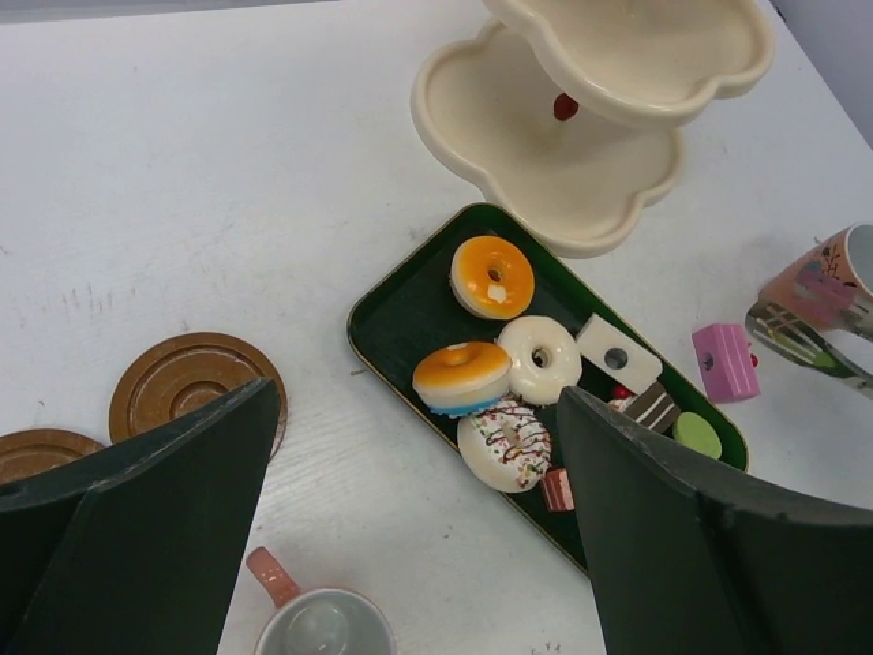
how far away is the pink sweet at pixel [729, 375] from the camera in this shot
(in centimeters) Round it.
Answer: Roughly 45 centimeters.
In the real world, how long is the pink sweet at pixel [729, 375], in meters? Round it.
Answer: close to 0.07 meters
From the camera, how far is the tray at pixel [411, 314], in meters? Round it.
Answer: Around 0.42 meters.
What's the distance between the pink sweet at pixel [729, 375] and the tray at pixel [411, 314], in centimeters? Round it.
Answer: Estimated: 28 centimeters.
